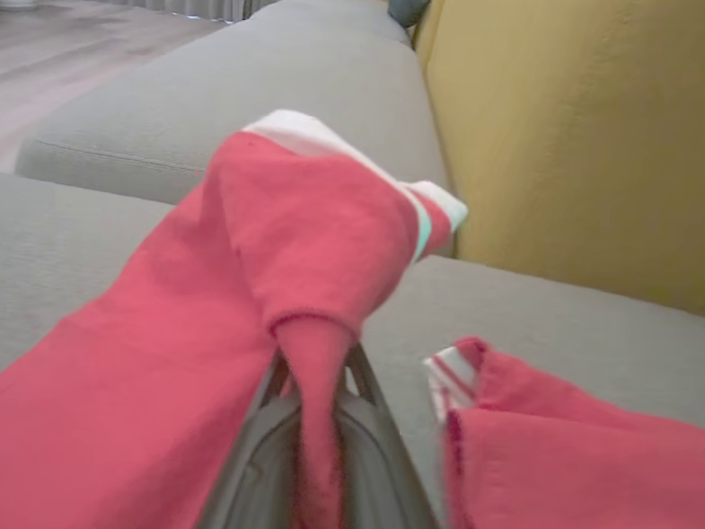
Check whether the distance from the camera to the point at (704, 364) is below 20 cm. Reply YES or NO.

NO

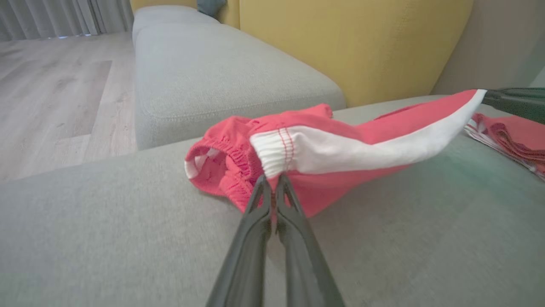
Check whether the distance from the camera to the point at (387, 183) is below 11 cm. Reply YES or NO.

NO

